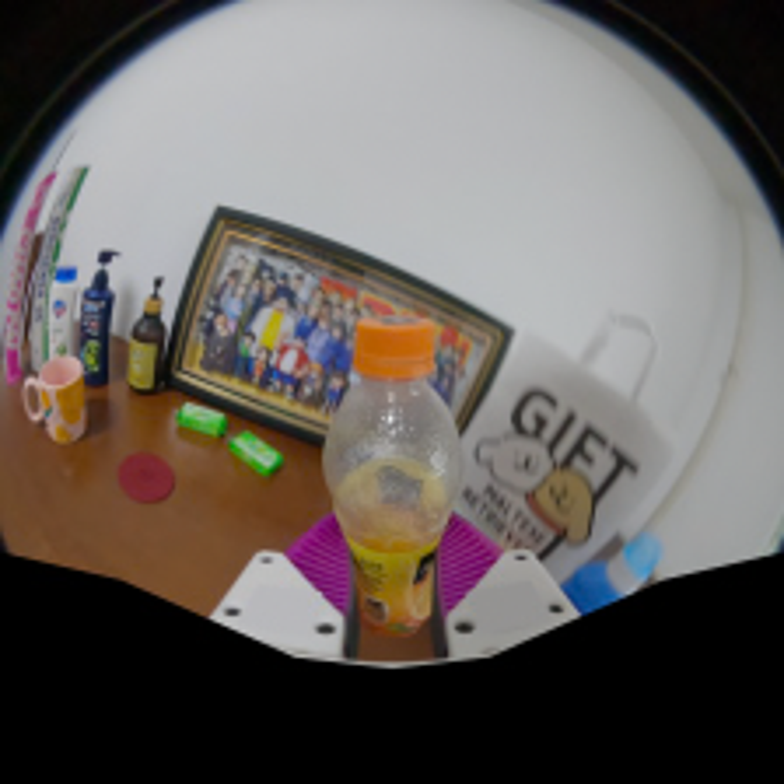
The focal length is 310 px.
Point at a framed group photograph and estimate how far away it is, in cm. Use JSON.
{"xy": [267, 313], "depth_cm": 49.3}
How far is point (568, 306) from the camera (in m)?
0.625
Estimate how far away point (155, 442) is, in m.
0.353
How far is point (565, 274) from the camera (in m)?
0.596
